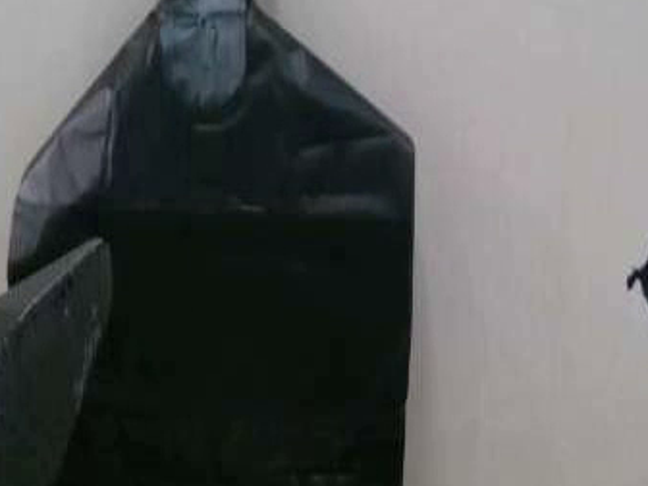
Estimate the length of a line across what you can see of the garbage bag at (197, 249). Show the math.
Real span ~ 30.0 cm
Endpoints: (9, 241), (412, 259)
Span in pixels = sqrt((412 - 9)**2 + (259 - 241)**2) = 403 px
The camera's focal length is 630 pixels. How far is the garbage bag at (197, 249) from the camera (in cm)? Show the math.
Depth = focal length * real span / span in pixels = 630 * 30.0 / 403 = 46.9 cm
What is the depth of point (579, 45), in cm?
45.6
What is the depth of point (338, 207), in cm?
43.8
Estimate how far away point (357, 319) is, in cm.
44.9
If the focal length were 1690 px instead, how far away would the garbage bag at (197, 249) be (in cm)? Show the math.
Depth = focal length * real span / span in pixels = 1690 * 30.0 / 403 = 125.8 cm
